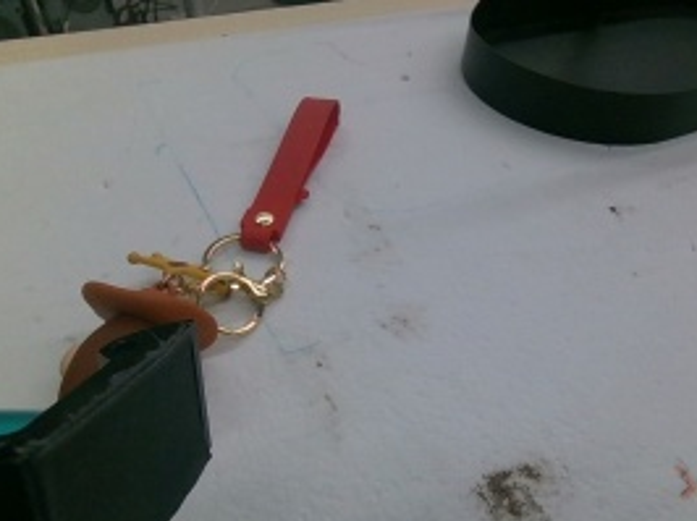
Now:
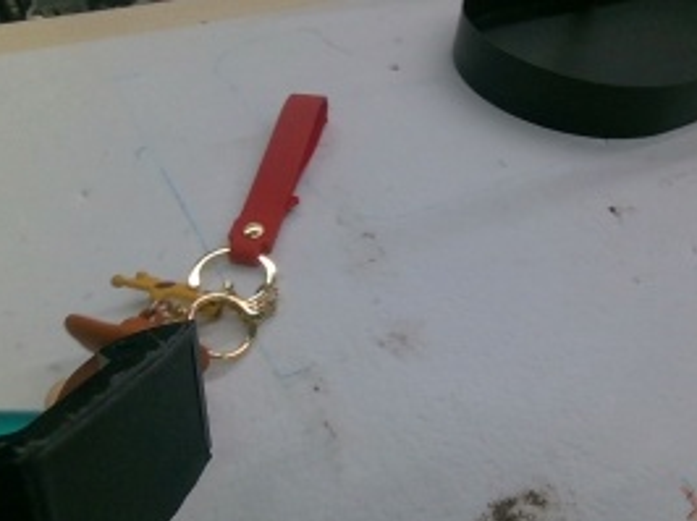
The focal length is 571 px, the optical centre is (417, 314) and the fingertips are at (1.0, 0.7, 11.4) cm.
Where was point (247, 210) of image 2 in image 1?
[258, 201]
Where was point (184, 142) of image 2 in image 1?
[201, 140]
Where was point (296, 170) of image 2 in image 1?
[307, 166]
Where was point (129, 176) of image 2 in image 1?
[148, 169]
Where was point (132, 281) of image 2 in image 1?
[147, 258]
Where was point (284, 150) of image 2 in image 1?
[295, 148]
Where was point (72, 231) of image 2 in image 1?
[92, 216]
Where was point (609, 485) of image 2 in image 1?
[603, 462]
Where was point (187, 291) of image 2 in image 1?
[199, 271]
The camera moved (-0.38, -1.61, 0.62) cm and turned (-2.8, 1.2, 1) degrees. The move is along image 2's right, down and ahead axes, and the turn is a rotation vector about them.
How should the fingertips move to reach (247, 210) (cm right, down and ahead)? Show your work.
Same point in image 1: (258, 201)
Lens distortion: small
Corrected for the turn = (258, 201) rotated by (2.8, -1.2, -1) degrees = (241, 174)
Parallax in y = 174 - 210 = -36 px
Pixels from centre = 174 - 314 = -140 px
Depth = (focal length * move down - pixels from centre * move ahead) / parallax = (571 * (-1.61) - (-140) * 0.62) / (-36) = (-919.31 - (-86.8)) / (-36) = -832.51 / (-36) = 23.1 cm
Right of the camera = (x - centre x) * depth / focal length = (247 - 417) * 23.1 / 571 = -6.9 cm
Down from the camera = (y - centre y) * depth / focal length = (210 - 314) * 23.1 / 571 = -4.2 cm
From the fingertips = (right, down, depth) - fingertips = (-6.9, -4.2, 23.1) - (1.0, 0.7, 11.4) = (-7.9, -4.9, 11.7) cm
Is that point where the fingertips would close? no
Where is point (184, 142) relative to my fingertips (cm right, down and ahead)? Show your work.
Same point in image 1: (201, 140)
Lens distortion: small
Corrected for the turn = (201, 140) rotated by (2.8, -1.2, -1) degrees = (180, 111)
Parallax in y = 111 - 142 = -31 px
Pixels from centre = 111 - 314 = -203 px
Depth = (focal length * move down - pixels from centre * move ahead) / parallax = (571 * (-1.61) - (-203) * 0.62) / (-31) = (-919.31 - (-125.86)) / (-31) = -793.45 / (-31) = 25.6 cm
Right of the camera = (x - centre x) * depth / focal length = (184 - 417) * 25.6 / 571 = -10.4 cm
Down from the camera = (y - centre y) * depth / focal length = (142 - 314) * 25.6 / 571 = -7.7 cm
From the fingertips = (right, down, depth) - fingertips = (-10.4, -7.7, 25.6) - (1.0, 0.7, 11.4) = (-11.4, -8.4, 14.2) cm
Is that point where the fingertips would close? no
